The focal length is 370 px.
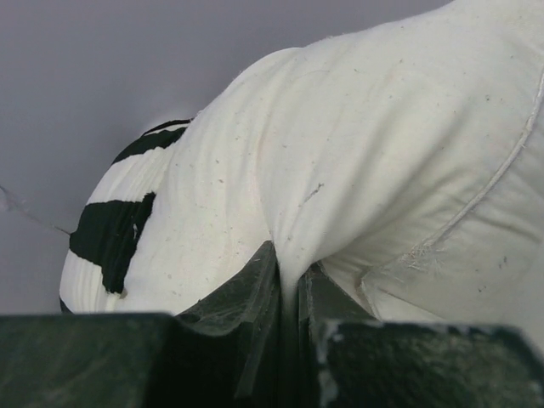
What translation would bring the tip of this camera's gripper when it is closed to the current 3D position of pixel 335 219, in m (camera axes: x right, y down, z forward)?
(0.013, -0.014, -0.029)

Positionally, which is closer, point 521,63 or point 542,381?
point 542,381

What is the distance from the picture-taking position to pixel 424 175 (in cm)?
12.0

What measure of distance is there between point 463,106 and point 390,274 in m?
0.065

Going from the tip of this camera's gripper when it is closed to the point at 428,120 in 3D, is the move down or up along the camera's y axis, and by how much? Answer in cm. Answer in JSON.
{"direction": "up", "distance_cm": 4.8}

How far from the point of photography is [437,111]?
0.119 meters

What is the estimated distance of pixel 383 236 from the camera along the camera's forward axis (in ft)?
0.419

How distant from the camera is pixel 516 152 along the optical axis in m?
0.120

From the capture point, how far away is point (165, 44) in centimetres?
45.3

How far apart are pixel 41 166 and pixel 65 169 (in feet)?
0.107

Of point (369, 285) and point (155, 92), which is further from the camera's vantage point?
point (155, 92)

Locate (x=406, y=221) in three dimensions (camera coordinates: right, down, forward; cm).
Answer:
(4.9, 0.6, 12.6)

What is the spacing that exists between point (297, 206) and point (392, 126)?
0.044 meters

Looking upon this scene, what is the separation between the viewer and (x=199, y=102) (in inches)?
20.95

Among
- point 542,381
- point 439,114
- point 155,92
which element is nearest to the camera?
point 542,381

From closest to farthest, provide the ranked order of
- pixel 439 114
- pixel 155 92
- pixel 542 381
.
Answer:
1. pixel 542 381
2. pixel 439 114
3. pixel 155 92

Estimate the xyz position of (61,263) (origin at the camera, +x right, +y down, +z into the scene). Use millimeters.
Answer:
(-380, 109, 679)

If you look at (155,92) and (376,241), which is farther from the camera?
(155,92)

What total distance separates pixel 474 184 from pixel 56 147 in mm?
591

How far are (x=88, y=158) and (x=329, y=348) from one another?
0.633m

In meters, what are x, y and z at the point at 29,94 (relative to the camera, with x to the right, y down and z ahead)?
(-0.307, -0.139, 0.480)

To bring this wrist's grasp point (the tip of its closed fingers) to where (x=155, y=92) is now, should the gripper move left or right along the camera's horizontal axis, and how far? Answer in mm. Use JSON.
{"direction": "left", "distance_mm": 167}

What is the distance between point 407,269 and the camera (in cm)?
13.0

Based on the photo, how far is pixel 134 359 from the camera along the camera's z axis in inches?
1.19

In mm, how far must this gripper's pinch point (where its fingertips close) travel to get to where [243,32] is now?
387

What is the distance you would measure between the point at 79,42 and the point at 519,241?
487 millimetres

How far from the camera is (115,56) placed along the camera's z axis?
456mm
